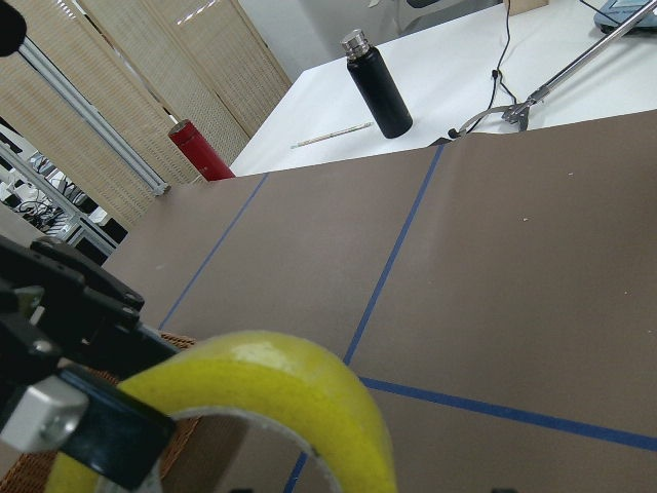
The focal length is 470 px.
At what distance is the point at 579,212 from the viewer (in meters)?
0.518

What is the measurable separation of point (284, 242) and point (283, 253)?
25mm

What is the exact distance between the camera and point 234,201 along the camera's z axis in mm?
992

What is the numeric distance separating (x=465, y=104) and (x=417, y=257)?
0.514 m

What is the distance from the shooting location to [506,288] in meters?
0.502

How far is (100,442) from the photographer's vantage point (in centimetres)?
14.8

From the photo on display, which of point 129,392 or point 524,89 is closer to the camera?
point 129,392

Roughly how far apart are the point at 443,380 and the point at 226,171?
2.881ft

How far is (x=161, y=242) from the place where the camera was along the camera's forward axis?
1.040 meters

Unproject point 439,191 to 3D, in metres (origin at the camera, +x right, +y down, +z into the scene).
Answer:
(0.156, -0.075, 0.667)

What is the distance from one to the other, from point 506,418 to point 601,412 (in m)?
0.074

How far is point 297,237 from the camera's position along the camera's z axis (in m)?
0.777

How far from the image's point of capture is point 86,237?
170.6cm

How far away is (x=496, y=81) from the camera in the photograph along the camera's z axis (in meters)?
0.975

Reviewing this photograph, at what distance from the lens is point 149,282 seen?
942mm

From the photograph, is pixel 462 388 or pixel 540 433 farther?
pixel 462 388

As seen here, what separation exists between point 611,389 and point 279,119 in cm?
125.0

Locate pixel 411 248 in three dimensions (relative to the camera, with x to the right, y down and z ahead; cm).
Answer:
(10.8, 0.4, 62.0)

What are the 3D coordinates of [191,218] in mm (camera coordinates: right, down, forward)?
(-304, -59, 1048)

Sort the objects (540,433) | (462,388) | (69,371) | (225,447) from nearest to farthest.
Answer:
1. (69,371)
2. (540,433)
3. (462,388)
4. (225,447)

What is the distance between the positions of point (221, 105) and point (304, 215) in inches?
56.02

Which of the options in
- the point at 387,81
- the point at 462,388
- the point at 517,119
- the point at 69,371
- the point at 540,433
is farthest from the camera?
the point at 387,81
